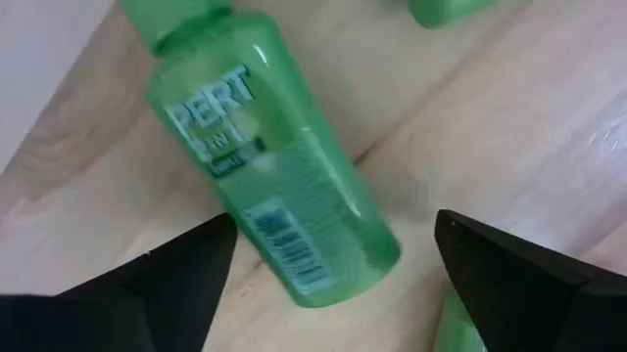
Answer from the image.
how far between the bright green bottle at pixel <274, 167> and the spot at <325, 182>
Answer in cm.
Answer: 1.3 centimetres
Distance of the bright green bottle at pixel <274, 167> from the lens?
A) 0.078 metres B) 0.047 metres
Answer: A
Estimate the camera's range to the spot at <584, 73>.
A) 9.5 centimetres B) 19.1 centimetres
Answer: A
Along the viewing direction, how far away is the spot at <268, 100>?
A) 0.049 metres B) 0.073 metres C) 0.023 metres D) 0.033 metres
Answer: B
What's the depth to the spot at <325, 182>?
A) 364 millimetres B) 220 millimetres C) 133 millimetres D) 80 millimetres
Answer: D
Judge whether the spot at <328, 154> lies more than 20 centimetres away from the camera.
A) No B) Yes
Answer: A
